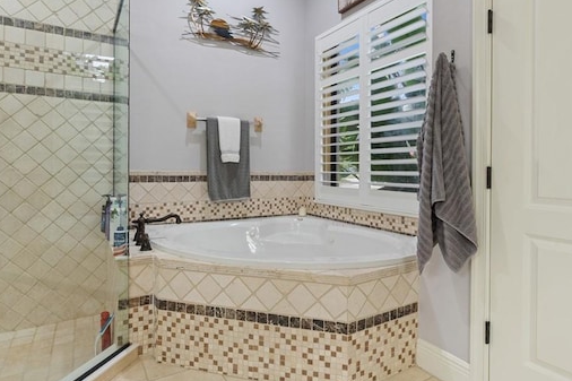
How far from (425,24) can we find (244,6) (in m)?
1.62

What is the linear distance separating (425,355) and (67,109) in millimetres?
2355

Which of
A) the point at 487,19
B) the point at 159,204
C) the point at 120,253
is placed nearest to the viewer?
the point at 487,19

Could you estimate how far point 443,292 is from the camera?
1719mm

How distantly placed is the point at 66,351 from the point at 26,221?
0.72 meters

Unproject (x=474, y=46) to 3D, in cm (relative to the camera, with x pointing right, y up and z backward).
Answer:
(81, 62, -152)

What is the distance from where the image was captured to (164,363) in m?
1.82

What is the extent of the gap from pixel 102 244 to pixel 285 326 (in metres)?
1.19

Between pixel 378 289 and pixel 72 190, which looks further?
pixel 72 190

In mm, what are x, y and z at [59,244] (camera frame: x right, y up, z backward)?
(-1312, -311, -2027)

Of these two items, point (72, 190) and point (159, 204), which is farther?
point (159, 204)

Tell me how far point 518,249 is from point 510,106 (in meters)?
0.57

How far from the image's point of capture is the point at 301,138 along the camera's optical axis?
3.30m

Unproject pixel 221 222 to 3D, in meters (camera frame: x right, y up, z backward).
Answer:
(-0.52, -0.25, -2.81)

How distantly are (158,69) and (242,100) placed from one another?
716mm

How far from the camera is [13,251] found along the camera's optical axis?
72.1 inches

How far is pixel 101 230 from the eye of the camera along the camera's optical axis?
2.07 meters

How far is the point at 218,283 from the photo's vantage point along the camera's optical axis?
67.5 inches

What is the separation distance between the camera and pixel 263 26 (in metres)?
3.07

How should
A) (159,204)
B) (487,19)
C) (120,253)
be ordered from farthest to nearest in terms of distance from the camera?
(159,204) > (120,253) > (487,19)

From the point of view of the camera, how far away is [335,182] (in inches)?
116

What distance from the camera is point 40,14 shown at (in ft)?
6.35

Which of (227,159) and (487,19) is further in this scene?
(227,159)
